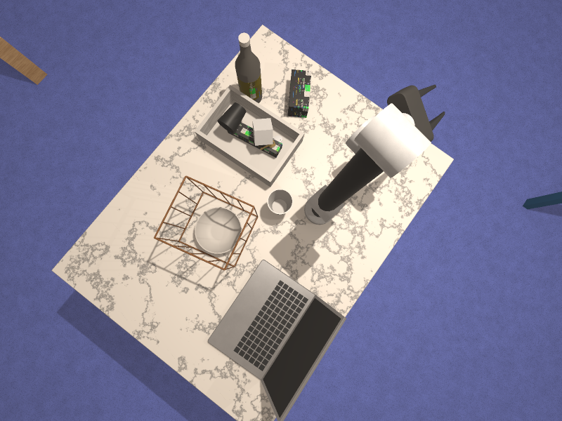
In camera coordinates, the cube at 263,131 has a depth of 0.967 m.
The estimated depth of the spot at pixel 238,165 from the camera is 1.072 m.
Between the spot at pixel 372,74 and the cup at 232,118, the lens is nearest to the cup at 232,118.
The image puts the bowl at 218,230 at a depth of 1.034 m.
